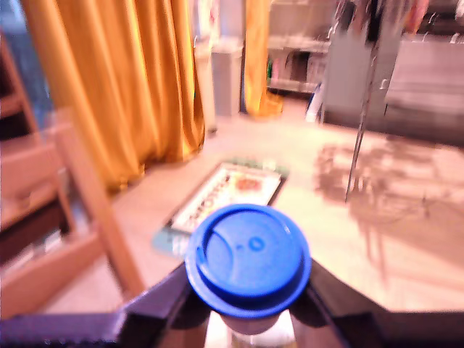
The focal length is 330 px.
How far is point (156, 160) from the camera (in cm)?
204.9
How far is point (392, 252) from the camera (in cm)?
135.4
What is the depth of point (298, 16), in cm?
248.9
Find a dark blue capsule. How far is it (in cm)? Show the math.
Pixel: (249, 265)
Endpoints: (205, 218), (291, 305)
Size in pixels = sqrt((291 - 205)^2 + (305 - 218)^2) = 122 px
Real size: about 3.5 cm
Distance from the camera = focal length * real size / size in pixels = 330 * 3.5 / 122 = 9.5 cm
